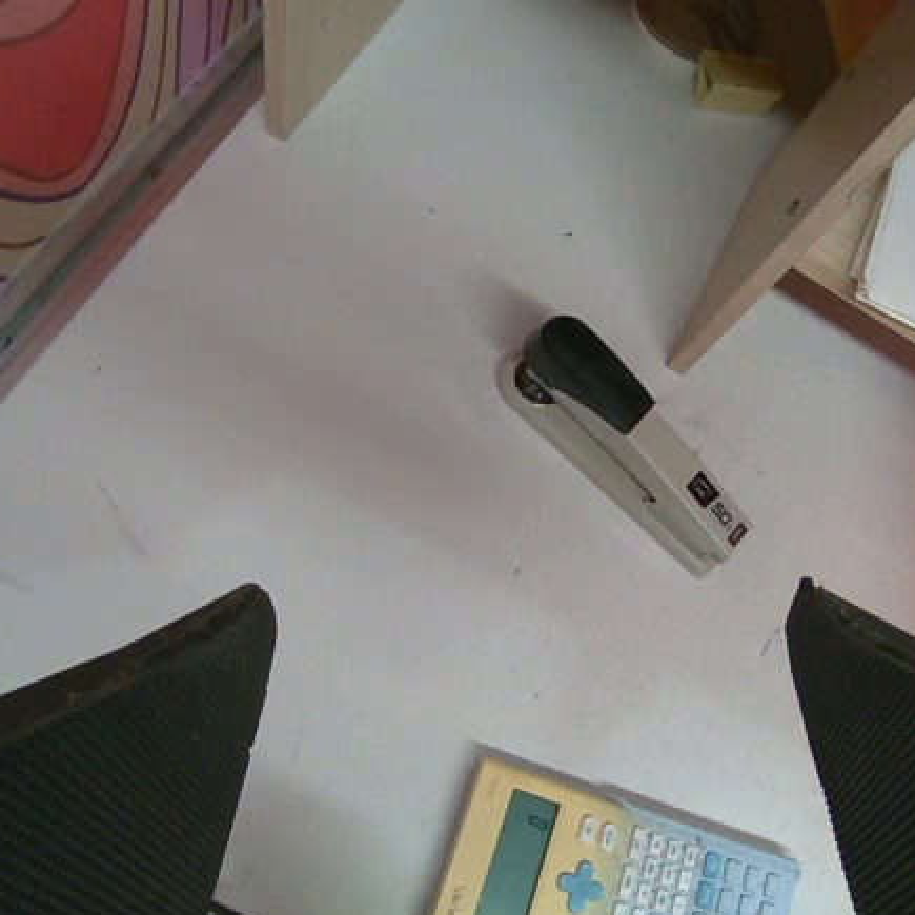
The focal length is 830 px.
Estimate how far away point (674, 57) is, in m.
0.53
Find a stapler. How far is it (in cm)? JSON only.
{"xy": [568, 383], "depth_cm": 38.8}
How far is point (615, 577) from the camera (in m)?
0.42
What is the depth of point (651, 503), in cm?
42.0
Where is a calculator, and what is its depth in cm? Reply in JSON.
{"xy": [592, 892], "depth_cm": 35.5}
